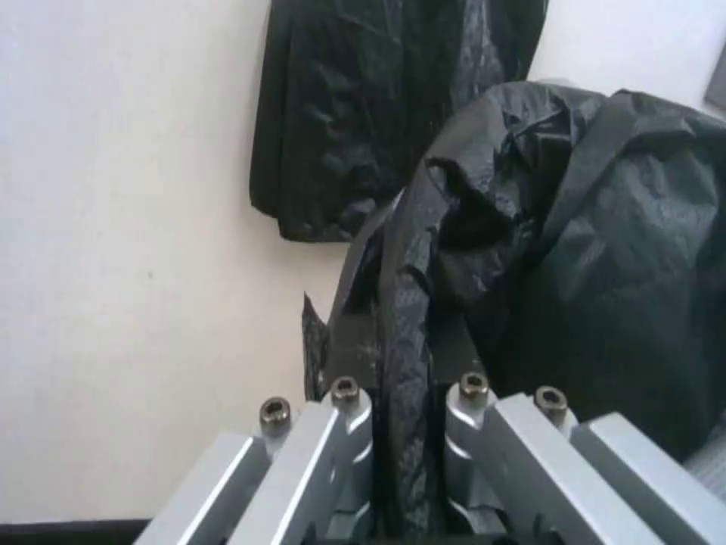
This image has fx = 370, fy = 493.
I'm trying to figure out how much farther back the spot at (88,455) is than the spot at (464,188). Any idea (inches)? 13.8
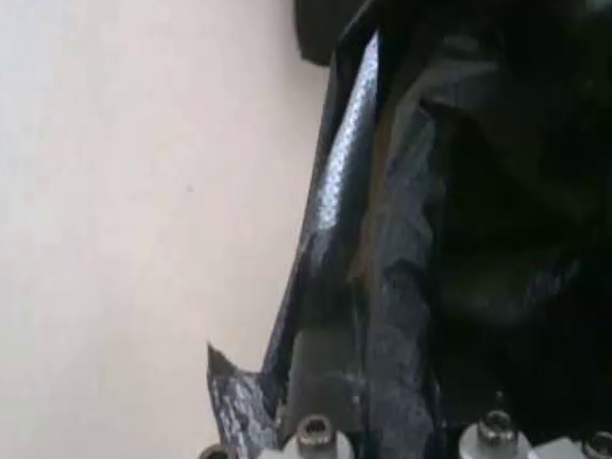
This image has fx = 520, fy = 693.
I'm trying to figure out how much farther back the spot at (84,451) is than the spot at (227,3). Any idea (inches)? 6.3
